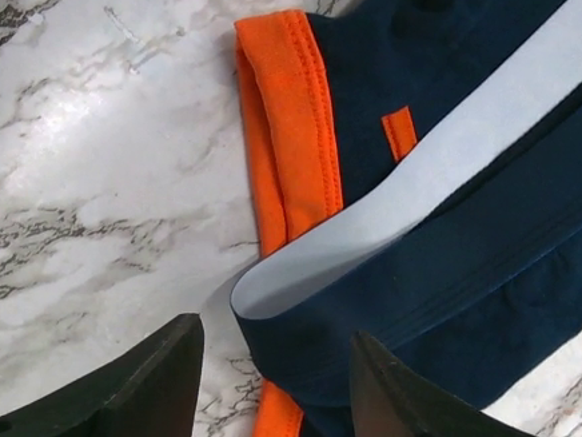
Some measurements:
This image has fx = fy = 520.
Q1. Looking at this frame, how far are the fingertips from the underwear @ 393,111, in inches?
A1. About 3.3 inches straight-line.

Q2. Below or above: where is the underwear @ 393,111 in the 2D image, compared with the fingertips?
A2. In the 2D image, the underwear @ 393,111 is above the fingertips.

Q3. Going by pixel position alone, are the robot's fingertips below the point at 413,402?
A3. No.

